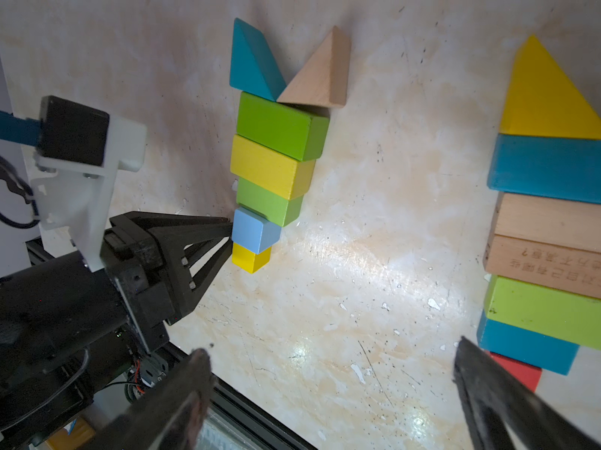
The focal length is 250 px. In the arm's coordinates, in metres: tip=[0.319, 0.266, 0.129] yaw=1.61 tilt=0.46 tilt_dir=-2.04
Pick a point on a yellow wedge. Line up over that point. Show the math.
Yellow wedge: pixel (543, 93)
Going straight down, the gripper lands at: (395, 252)
Gap right in the image: about 0.070 m
Gap up in the image: about 0.097 m
Image right, in the arm's axes = (cos(yaw), sin(yaw)) = (cos(1.61), sin(1.61)) = (-0.039, 0.999)
Image up, in the arm's axes = (-sin(yaw), cos(yaw)) = (-0.999, -0.039)
Move = gap right * image right + gap up * image up = 0.070 * (-0.039, 0.999) + 0.097 * (-0.999, -0.039) = (-0.100, 0.066) m
Target = tip + move = (0.319, 0.266) + (-0.100, 0.066) = (0.219, 0.332) m
Length of the move = sqrt((-0.100)^2 + 0.066^2) = 0.120 m
Lined up before the move (within 0.02 m)? 0.120 >= 0.02, so no
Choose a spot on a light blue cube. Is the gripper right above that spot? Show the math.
Light blue cube: pixel (255, 230)
Going straight down, the gripper lands at: (395, 252)
Gap right in the image: about -0.110 m
Gap up in the image: about 0.011 m
Image right, in the arm's axes = (cos(yaw), sin(yaw)) = (cos(1.61), sin(1.61)) = (-0.039, 0.999)
Image up, in the arm's axes = (-sin(yaw), cos(yaw)) = (-0.999, -0.039)
Move = gap right * image right + gap up * image up = -0.110 * (-0.039, 0.999) + 0.011 * (-0.999, -0.039) = (-0.007, -0.110) m
Target = tip + move = (0.319, 0.266) + (-0.007, -0.110) = (0.312, 0.156) m
Length of the move = sqrt((-0.007)^2 + (-0.110)^2) = 0.110 m
Lined up (within 0.02 m)? 0.110 >= 0.02, so no
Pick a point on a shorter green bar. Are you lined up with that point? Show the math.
Shorter green bar: pixel (271, 203)
Going straight down, the gripper lands at: (395, 252)
Gap right in the image: about -0.095 m
Gap up in the image: about 0.034 m
Image right, in the arm's axes = (cos(yaw), sin(yaw)) = (cos(1.61), sin(1.61)) = (-0.039, 0.999)
Image up, in the arm's axes = (-sin(yaw), cos(yaw)) = (-0.999, -0.039)
Move = gap right * image right + gap up * image up = -0.095 * (-0.039, 0.999) + 0.034 * (-0.999, -0.039) = (-0.030, -0.096) m
Target = tip + move = (0.319, 0.266) + (-0.030, -0.096) = (0.289, 0.170) m
Length of the move = sqrt((-0.030)^2 + (-0.096)^2) = 0.101 m
Lined up (within 0.02 m)? 0.101 >= 0.02, so no
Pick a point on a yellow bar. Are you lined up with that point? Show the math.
Yellow bar: pixel (271, 168)
Going straight down, the gripper lands at: (395, 252)
Gap right in the image: about -0.090 m
Gap up in the image: about 0.060 m
Image right, in the arm's axes = (cos(yaw), sin(yaw)) = (cos(1.61), sin(1.61)) = (-0.039, 0.999)
Image up, in the arm's axes = (-sin(yaw), cos(yaw)) = (-0.999, -0.039)
Move = gap right * image right + gap up * image up = -0.090 * (-0.039, 0.999) + 0.060 * (-0.999, -0.039) = (-0.056, -0.092) m
Target = tip + move = (0.319, 0.266) + (-0.056, -0.092) = (0.263, 0.174) m
Length of the move = sqrt((-0.056)^2 + (-0.092)^2) = 0.108 m
Lined up (within 0.02 m)? 0.108 >= 0.02, so no
